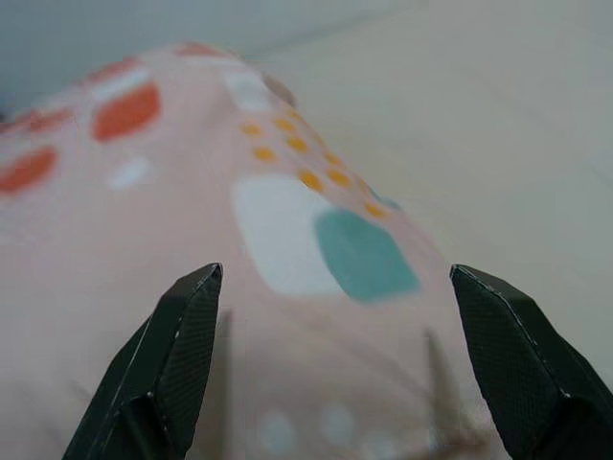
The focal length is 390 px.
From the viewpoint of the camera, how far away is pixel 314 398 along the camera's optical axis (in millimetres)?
125

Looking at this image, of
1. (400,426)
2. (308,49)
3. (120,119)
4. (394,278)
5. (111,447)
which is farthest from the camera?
(308,49)

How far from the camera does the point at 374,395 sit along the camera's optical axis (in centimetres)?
12.7

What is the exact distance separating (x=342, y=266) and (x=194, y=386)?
8.2 cm

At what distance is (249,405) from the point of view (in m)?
0.125

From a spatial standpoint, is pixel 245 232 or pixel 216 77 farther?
pixel 216 77

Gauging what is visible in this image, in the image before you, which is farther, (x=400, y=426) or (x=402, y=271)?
(x=402, y=271)

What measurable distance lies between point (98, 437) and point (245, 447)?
2.78 inches

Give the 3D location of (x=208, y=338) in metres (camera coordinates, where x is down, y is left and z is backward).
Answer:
(0.029, 0.024, -0.096)

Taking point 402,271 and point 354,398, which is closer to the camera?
point 354,398

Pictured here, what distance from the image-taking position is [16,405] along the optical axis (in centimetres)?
11.9

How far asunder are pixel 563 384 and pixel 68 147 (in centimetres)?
26.6

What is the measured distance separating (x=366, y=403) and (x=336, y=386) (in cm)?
1.1

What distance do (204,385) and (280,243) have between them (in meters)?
0.076

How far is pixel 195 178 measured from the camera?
0.626ft

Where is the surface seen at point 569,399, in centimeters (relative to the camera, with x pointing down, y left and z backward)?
(3.0, -4.5, -6.6)

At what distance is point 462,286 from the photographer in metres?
0.107

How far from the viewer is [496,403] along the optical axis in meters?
0.087

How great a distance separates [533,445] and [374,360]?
2.42 inches

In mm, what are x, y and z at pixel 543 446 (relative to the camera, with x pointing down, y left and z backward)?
(41, -44, -72)

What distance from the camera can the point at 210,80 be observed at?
26.7 cm

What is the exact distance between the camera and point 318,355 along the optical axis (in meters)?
0.130

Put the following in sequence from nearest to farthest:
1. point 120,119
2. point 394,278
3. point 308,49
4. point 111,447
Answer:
point 111,447 < point 394,278 < point 120,119 < point 308,49
